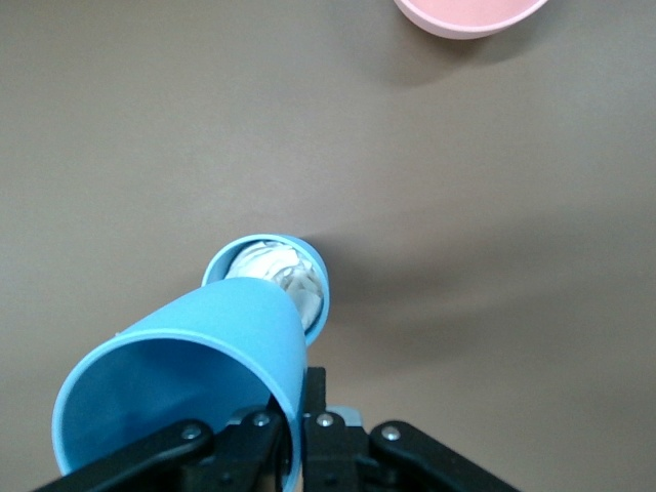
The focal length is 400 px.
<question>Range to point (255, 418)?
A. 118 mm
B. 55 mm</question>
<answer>A</answer>
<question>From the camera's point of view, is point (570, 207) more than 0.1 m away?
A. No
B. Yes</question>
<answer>B</answer>
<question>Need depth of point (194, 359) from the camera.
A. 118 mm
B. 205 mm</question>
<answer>B</answer>
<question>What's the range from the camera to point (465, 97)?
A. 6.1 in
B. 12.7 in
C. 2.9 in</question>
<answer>B</answer>
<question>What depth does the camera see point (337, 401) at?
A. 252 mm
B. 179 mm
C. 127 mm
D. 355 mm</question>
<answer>D</answer>
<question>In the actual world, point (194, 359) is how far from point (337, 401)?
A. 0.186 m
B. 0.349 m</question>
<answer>A</answer>
